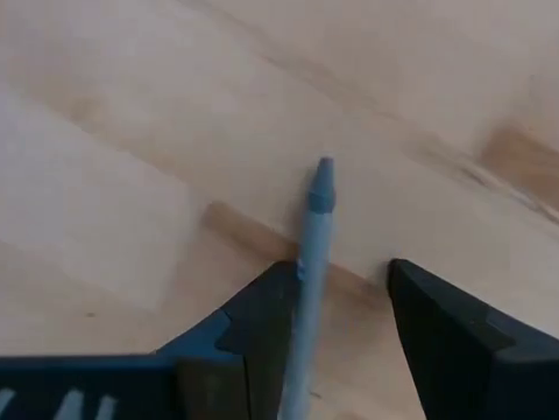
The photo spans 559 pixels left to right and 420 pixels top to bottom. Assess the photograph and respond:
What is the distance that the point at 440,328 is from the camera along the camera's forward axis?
0.239 feet

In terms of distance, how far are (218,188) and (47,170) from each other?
1.86 inches

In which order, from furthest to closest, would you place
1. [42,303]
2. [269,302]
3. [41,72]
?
1. [42,303]
2. [41,72]
3. [269,302]

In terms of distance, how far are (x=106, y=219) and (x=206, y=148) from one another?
36 mm

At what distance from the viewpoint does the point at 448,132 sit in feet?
0.296

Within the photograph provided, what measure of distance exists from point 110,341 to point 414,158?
0.345ft

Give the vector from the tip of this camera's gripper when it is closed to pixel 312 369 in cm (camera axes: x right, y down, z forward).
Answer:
(-1.0, 3.0, 0.6)

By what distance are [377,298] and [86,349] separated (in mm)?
92

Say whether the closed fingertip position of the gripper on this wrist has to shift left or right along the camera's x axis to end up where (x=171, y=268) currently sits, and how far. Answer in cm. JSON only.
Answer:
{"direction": "left", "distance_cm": 5.0}

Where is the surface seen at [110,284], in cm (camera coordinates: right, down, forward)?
(-4.9, 2.2, 11.5)

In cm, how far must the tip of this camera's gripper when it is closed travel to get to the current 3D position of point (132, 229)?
6.2

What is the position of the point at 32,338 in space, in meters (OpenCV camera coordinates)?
(-0.077, 0.040, 0.125)

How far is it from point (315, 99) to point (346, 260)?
4.3 centimetres

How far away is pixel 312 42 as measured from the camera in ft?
0.292

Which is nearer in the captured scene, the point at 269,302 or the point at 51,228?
the point at 269,302

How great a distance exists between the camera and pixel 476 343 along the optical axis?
0.197 ft

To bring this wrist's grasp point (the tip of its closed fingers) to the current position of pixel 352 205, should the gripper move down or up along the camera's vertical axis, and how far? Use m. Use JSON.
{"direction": "up", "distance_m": 0.020}

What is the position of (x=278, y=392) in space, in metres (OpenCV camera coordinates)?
(0.000, 0.040, 0.083)

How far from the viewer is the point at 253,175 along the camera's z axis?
0.329ft

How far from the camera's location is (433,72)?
0.087m

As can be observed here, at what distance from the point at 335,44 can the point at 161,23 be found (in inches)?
1.66

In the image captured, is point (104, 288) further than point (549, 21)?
Yes

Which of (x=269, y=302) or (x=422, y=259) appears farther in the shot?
(x=422, y=259)

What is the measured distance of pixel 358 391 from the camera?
0.375ft

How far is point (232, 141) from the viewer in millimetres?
98

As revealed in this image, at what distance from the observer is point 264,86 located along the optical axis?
94 millimetres

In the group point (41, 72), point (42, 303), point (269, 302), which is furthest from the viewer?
point (42, 303)
